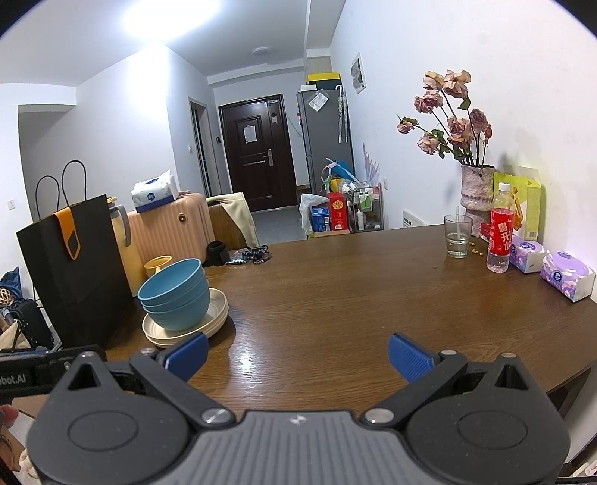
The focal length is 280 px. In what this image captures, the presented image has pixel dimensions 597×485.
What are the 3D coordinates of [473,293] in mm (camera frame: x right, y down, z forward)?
(386, 55, 531)

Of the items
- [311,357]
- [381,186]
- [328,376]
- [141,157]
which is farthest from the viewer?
[141,157]

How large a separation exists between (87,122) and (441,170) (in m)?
3.74

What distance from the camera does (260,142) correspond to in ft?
15.81

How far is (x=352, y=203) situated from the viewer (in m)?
2.36

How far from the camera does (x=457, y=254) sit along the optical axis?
0.70 meters

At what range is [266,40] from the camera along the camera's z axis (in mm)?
2947

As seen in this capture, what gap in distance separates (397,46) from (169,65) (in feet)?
8.96

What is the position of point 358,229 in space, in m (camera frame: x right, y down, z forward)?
(0.528, -0.360, 2.469)

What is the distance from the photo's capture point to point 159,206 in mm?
801

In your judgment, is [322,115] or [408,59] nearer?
[408,59]

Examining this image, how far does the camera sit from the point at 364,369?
406 mm

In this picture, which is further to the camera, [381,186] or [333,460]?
[381,186]

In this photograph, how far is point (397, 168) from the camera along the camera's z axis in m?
1.79

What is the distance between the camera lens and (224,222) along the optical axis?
3.648 ft

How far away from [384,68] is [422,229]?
137.0 cm

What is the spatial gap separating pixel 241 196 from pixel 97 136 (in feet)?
9.40

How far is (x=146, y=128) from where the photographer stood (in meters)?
2.47

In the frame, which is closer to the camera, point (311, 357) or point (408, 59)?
point (311, 357)

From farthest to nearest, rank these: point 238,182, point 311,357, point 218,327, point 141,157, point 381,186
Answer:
1. point 238,182
2. point 141,157
3. point 381,186
4. point 218,327
5. point 311,357

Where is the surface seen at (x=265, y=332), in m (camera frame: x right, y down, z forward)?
(-0.068, 0.125, 0.534)

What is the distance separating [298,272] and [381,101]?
1.76 m

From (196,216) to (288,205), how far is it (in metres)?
4.61
